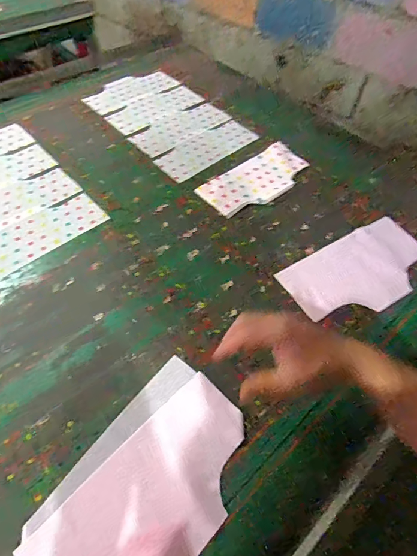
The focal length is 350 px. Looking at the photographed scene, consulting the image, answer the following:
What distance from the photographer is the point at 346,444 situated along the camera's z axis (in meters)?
0.457

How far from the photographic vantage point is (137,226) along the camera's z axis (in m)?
0.761

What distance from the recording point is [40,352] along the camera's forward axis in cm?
58.6

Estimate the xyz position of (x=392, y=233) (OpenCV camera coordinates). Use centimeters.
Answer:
(40.0, -9.7, 76.0)

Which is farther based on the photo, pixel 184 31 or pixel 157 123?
pixel 184 31

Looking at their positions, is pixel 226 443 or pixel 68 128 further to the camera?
pixel 68 128

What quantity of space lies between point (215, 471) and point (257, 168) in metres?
0.690

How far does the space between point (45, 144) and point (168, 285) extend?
1.849ft

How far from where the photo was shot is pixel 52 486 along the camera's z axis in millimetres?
476

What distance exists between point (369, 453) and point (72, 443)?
1.332ft

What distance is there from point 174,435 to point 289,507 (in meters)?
0.180

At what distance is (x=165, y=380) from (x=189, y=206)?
16.08 inches

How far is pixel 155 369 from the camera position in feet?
1.885

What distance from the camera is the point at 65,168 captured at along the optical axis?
86.4cm

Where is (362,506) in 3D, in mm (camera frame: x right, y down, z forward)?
(190, 281, 430)

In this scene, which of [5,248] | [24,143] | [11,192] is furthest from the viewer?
[24,143]

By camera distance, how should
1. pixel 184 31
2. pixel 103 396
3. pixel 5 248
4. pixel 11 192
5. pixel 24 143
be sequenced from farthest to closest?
pixel 184 31 → pixel 24 143 → pixel 11 192 → pixel 5 248 → pixel 103 396

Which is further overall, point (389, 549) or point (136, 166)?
point (136, 166)

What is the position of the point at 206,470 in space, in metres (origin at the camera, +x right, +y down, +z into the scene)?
(-0.003, 0.270, 0.492)

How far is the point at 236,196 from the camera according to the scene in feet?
2.696

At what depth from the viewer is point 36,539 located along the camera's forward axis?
434 mm

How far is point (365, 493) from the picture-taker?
432mm

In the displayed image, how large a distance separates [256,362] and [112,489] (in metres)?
0.270
